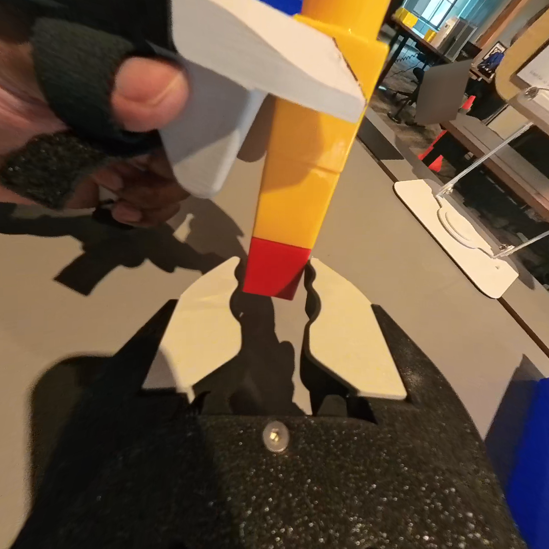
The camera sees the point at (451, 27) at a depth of 293.1 cm.
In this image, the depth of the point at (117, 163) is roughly 11.7 cm.
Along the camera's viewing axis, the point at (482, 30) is 459.2 cm out.
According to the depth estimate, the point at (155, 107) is 6.9 cm from the camera.
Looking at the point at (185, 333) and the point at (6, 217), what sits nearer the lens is the point at (185, 333).
